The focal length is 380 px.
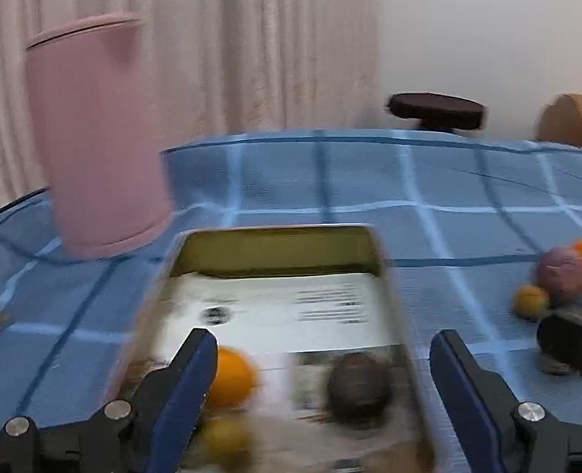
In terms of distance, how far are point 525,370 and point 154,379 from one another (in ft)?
0.724

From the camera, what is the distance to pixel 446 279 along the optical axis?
0.942 ft

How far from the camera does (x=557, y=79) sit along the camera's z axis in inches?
73.77

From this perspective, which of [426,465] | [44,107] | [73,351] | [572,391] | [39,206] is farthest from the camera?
[39,206]

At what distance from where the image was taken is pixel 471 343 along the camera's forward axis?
224 mm

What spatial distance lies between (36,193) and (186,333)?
387 mm

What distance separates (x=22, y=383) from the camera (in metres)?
0.195

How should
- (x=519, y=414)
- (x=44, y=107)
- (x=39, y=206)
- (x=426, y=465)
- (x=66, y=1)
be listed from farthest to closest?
(x=66, y=1) > (x=39, y=206) > (x=44, y=107) > (x=426, y=465) > (x=519, y=414)

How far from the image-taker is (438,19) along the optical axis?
2.107m

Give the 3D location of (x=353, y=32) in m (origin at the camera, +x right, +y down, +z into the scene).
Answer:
(0.364, -1.269, 2.056)

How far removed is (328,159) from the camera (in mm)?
439

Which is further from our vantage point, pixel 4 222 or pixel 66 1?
pixel 66 1

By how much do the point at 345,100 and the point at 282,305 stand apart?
83.73 inches

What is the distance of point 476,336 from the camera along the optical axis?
0.229 metres

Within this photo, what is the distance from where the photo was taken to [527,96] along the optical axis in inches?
80.52

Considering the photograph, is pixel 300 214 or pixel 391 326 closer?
pixel 391 326

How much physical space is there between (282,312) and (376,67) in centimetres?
253.9

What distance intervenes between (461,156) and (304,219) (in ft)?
0.731

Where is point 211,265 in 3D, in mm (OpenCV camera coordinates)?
(-64, 23, 299)

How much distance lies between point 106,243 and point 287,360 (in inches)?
8.78

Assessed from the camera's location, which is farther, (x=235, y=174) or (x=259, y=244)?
(x=235, y=174)

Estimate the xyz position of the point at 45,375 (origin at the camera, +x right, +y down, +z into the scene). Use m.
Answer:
(-0.171, 0.094, 0.204)

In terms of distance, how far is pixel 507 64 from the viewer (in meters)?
2.025
